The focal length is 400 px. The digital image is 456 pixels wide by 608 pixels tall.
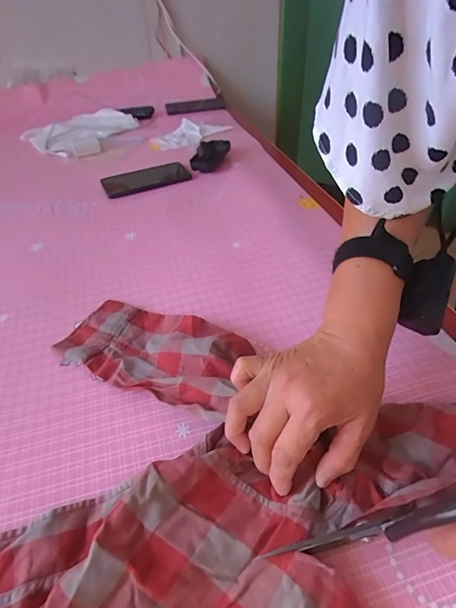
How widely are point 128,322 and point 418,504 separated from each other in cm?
33.7

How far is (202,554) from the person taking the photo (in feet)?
0.90

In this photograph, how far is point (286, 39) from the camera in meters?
1.36

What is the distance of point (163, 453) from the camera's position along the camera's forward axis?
34.9 centimetres

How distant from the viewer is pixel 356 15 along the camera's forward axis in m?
0.27

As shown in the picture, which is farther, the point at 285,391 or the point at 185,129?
the point at 185,129

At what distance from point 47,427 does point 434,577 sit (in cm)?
33.4

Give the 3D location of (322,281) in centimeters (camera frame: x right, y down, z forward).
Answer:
(12.1, -2.8, 51.1)

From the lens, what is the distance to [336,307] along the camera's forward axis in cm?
33.5

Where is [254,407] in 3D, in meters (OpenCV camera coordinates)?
(0.020, 0.080, 0.307)

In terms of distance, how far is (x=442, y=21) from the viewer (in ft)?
0.73

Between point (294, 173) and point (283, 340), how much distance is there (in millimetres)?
948

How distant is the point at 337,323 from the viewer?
0.33 m

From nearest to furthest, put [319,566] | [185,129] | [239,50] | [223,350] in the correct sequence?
[319,566] < [223,350] < [185,129] < [239,50]

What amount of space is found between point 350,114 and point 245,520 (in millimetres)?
313

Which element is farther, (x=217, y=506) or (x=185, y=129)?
(x=185, y=129)

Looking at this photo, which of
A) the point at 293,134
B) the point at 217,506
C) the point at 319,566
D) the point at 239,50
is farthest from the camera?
the point at 293,134

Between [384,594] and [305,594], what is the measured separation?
0.192 ft

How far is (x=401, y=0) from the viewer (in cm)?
24.2

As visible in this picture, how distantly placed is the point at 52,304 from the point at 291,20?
1.34 m

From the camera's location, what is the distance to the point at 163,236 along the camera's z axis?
2.098ft

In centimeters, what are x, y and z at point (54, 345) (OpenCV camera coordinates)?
(-19.0, 4.6, 44.0)

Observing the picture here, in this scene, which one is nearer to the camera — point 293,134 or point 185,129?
point 185,129
